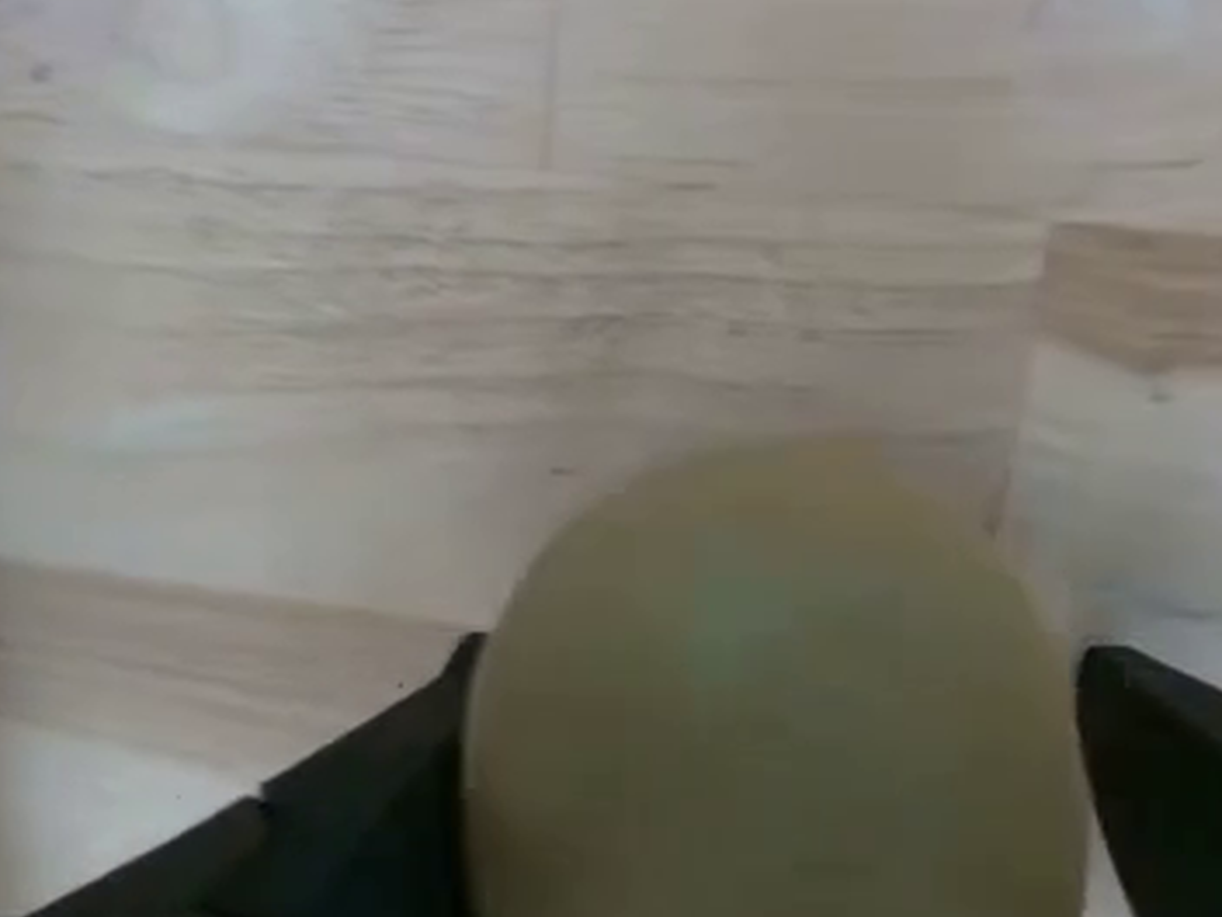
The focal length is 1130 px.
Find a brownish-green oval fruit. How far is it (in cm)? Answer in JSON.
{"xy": [775, 814], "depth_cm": 8.7}
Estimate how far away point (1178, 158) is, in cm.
9.4
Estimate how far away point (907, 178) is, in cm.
9.9
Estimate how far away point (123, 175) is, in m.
0.114
